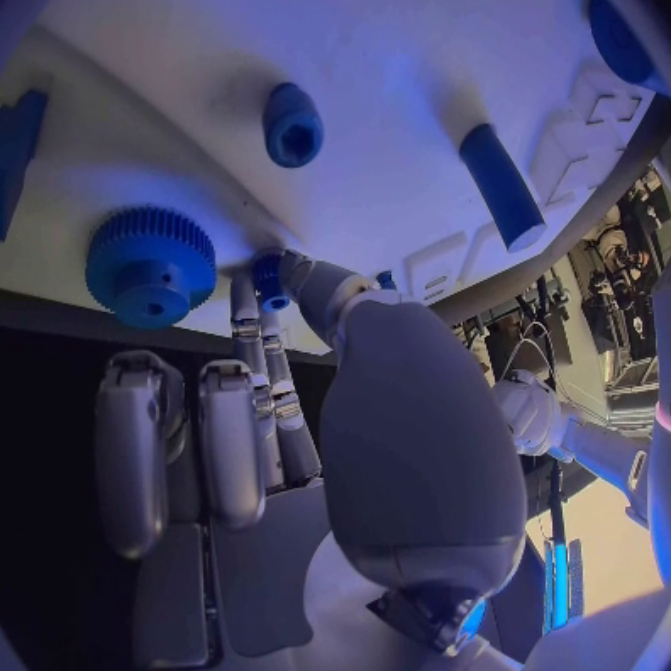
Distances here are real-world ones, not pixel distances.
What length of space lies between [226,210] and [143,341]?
0.497 feet

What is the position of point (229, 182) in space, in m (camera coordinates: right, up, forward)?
(-0.040, 0.048, 0.075)

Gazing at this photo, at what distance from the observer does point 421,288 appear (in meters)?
0.221

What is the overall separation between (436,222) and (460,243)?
0.040 metres

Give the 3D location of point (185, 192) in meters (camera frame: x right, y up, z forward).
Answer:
(-0.056, 0.045, 0.070)

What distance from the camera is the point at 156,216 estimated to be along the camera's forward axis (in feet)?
0.224

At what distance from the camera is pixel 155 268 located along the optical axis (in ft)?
0.241

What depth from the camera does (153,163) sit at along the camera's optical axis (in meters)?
0.054

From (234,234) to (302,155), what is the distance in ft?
0.214

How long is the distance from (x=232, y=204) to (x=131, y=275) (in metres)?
0.048

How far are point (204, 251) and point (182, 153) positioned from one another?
37mm

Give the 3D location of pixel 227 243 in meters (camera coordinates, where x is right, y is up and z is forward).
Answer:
(-0.053, 0.037, 0.102)

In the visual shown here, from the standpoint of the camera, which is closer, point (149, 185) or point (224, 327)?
point (149, 185)

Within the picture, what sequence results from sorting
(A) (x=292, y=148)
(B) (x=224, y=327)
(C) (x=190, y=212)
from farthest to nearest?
(B) (x=224, y=327), (C) (x=190, y=212), (A) (x=292, y=148)

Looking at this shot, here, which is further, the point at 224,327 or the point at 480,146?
the point at 224,327

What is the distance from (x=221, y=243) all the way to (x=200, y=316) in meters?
0.067

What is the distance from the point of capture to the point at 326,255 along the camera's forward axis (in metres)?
0.137

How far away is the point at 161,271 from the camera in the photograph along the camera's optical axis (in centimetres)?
7.5

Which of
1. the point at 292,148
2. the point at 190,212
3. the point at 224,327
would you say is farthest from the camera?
the point at 224,327

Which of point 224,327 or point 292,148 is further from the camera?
point 224,327

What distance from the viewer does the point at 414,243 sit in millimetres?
155

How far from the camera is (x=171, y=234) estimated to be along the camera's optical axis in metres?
0.073

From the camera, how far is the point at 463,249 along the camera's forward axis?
17.2 cm
